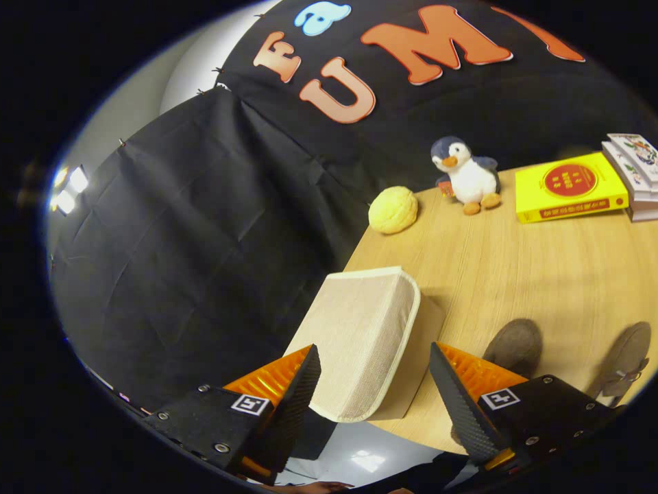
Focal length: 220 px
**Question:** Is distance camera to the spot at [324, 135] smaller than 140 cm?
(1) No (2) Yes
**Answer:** 2

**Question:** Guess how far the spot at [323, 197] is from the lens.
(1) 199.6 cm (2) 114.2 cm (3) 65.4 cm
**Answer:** 2

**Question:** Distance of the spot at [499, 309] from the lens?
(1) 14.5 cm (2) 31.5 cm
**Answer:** 2

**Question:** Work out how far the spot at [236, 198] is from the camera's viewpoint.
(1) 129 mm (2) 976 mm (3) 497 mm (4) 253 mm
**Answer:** 2

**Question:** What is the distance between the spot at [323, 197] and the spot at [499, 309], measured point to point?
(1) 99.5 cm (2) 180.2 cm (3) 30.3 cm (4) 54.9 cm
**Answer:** 1

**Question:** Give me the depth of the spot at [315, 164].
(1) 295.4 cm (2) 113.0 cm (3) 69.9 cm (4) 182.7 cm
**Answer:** 2

